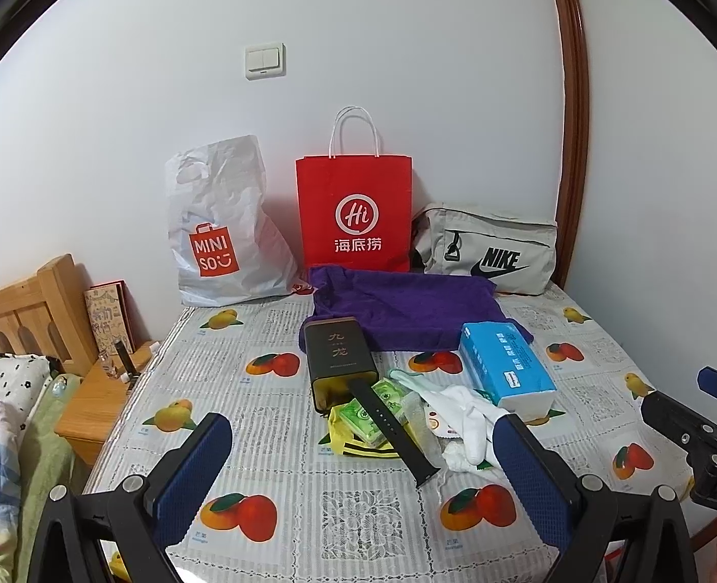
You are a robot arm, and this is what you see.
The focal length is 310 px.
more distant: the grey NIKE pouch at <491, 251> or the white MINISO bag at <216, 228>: the grey NIKE pouch
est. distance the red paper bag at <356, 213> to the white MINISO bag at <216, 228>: 270 millimeters
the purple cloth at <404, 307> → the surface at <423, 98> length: 492 millimeters
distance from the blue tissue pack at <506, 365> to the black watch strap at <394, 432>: 172 millimeters
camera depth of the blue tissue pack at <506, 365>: 356 millimeters
